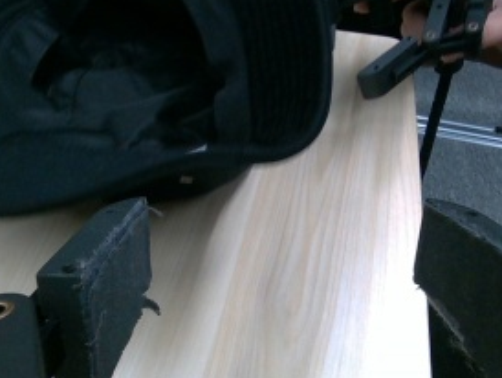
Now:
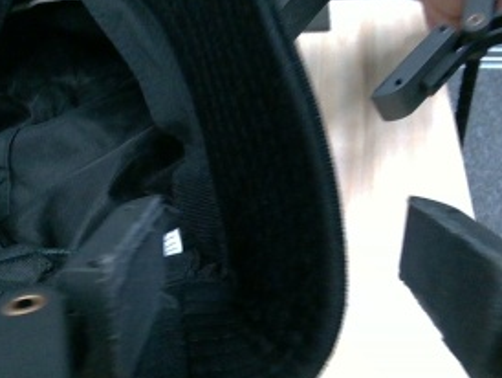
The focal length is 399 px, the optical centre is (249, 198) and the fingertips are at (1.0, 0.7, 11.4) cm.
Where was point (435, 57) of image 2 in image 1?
[402, 56]
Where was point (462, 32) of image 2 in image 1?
[422, 42]
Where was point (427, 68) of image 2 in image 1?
[397, 62]
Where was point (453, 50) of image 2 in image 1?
[415, 54]
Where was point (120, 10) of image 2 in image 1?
out of view
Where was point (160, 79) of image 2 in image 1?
[219, 29]
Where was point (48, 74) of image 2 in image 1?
[113, 40]
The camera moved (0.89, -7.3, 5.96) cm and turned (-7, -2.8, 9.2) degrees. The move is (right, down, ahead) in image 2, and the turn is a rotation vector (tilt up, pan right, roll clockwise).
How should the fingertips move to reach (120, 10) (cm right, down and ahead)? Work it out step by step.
In image 1: out of view, so can't triangulate
Depth by eye ≈ 15.8 cm
Right of the camera = (x − centre x) × depth ÷ focal length = (120 − 249) × 15.8 ÷ 399 = -5.1 cm
Down from the camera = (y − centre y) × depth ÷ focal length = (10 − 198) × 15.8 ÷ 399 = -7.4 cm
Offset = (right, down, depth) − fingertips = (-5.1, -7.4, 15.8) − (1.0, 0.7, 11.4) = (-6.1, -8.1, 4.4) cm
Between the fingers? no
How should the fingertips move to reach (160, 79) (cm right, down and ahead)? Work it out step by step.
In image 1: (219, 29)
Lens distortion: small
Without the rotation = (219, 29) rotated by (7, 2.8, -9.2) degrees = (205, -25)
Disparity in y = -25 − 79 = -104 px
Pixels from centre = -25 − 198 = -223 px
Depth = (focal length × move down − pixels from centre × move ahead) ÷ disparity = (399 × (-7.3) − (-223) × 5.96) ÷ (-104) = (-2912.7 − (-1329.08)) ÷ (-104) = -1583.62 ÷ (-104) = 15.2 cm
Right of the camera = (x − centre x) × depth ÷ focal length = (160 − 249) × 15.2 ÷ 399 = -3.4 cm
Down from the camera = (y − centre y) × depth ÷ focal length = (79 − 198) × 15.2 ÷ 399 = -4.5 cm
Offset = (right, down, depth) − fingertips = (-3.4, -4.5, 15.2) − (1.0, 0.7, 11.4) = (-4.4, -5.2, 3.8) cm
Between the fingers? no
